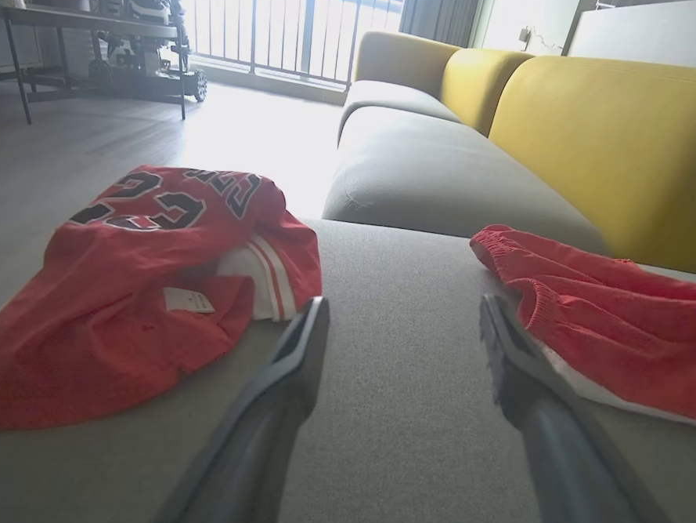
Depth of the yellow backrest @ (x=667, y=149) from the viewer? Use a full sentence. In this image, the depth of the yellow backrest @ (x=667, y=149) is roughly 0.605 m.
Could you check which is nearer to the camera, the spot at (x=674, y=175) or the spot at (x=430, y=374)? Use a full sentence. Of the spot at (x=674, y=175) and the spot at (x=430, y=374), the lower depth value goes to the spot at (x=430, y=374).
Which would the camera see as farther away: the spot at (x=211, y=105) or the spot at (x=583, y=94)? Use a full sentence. When the spot at (x=211, y=105) and the spot at (x=583, y=94) are compared by camera distance, the farther is the spot at (x=211, y=105).
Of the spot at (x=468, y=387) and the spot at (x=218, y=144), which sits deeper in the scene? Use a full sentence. Ranking the spot at (x=468, y=387) and the spot at (x=218, y=144) by depth, the farther comes out as the spot at (x=218, y=144).
